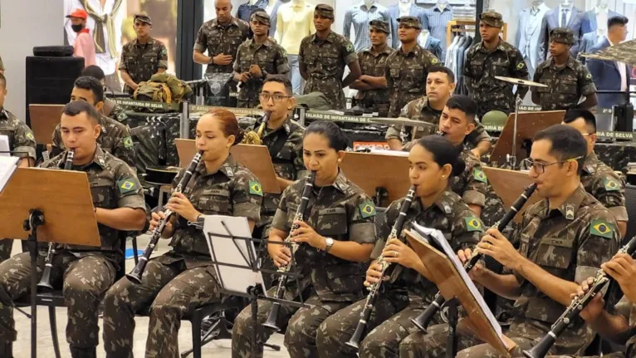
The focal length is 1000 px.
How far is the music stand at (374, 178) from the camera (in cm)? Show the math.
Endpoints: (340, 168), (409, 168)
Actual size ~ 36.6 cm
Size in pixels = 409 - 340 = 69 px
Distance from the camera = focal length * actual size / size in pixels = 1000 * 36.6 / 69 = 530.4 cm
